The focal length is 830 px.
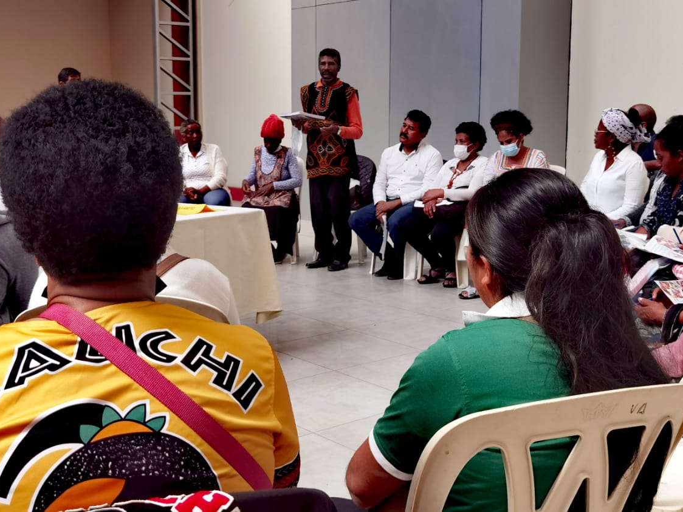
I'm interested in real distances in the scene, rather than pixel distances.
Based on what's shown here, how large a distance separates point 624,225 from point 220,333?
12.4 feet

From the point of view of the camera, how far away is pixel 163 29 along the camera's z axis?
10.4m

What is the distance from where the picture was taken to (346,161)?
6225 millimetres

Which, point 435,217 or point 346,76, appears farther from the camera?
point 346,76

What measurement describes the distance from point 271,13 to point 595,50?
4.00 meters

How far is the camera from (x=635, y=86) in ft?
20.7

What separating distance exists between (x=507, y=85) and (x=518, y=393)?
5.98 meters

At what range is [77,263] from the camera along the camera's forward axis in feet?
3.17

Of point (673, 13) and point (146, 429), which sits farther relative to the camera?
point (673, 13)

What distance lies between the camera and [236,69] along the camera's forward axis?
985cm

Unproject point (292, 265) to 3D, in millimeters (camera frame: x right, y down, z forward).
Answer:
(-383, 77, 6560)

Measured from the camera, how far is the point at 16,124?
96 cm

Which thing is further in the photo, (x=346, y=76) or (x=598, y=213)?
(x=346, y=76)

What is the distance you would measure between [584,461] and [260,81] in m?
8.89

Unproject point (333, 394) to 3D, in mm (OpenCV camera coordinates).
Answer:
(-30, 562, 3373)

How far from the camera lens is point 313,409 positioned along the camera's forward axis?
3192 millimetres

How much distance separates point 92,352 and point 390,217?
5.04m

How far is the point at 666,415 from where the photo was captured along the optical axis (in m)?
1.06

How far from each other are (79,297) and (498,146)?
618 cm

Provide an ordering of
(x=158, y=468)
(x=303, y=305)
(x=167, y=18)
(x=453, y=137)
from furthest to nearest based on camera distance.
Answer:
(x=167, y=18) → (x=453, y=137) → (x=303, y=305) → (x=158, y=468)

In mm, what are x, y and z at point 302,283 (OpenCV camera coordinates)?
(-266, 194, 5772)

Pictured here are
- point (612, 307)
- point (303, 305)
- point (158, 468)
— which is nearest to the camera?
point (158, 468)

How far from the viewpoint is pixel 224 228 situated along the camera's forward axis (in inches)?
145
